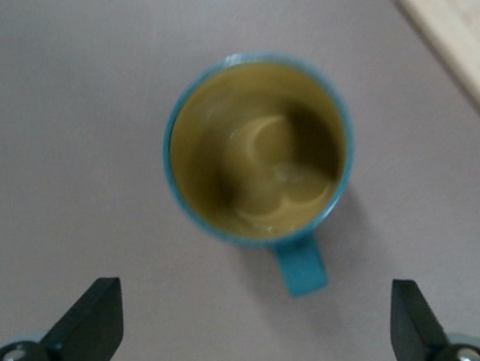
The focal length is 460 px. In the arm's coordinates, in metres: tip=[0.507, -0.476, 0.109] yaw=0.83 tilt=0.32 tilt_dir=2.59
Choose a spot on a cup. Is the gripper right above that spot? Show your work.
Cup: pixel (259, 146)
Spot straight below the gripper: (281, 278)
Error right in the picture: about -0.012 m
Error up in the picture: about 0.081 m
Picture right, in the arm's axes = (cos(yaw), sin(yaw)) = (cos(0.83), sin(0.83)) = (0.675, 0.738)
Picture up, in the arm's axes = (-sin(yaw), cos(yaw)) = (-0.738, 0.675)
Move = error right * picture right + error up * picture up = -0.012 * (0.675, 0.738) + 0.081 * (-0.738, 0.675) = (-0.068, 0.046) m
Target = tip + move = (0.507, -0.476) + (-0.068, 0.046) = (0.439, -0.430) m
Length of the move = sqrt((-0.068)^2 + 0.046^2) = 0.082 m
Lined up (within 0.02 m)? 0.082 >= 0.02, so no
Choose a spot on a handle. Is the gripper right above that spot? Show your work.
Handle: pixel (298, 257)
Spot straight below the gripper: (281, 278)
Error right in the picture: about 0.015 m
Error up in the picture: about 0.015 m
Picture right, in the arm's axes = (cos(yaw), sin(yaw)) = (cos(0.83), sin(0.83)) = (0.675, 0.738)
Picture up, in the arm's axes = (-sin(yaw), cos(yaw)) = (-0.738, 0.675)
Move = error right * picture right + error up * picture up = 0.015 * (0.675, 0.738) + 0.015 * (-0.738, 0.675) = (-0.001, 0.021) m
Target = tip + move = (0.507, -0.476) + (-0.001, 0.021) = (0.506, -0.455) m
Length of the move = sqrt((-0.001)^2 + 0.021^2) = 0.021 m
Lined up (within 0.02 m)? 0.021 >= 0.02, so no
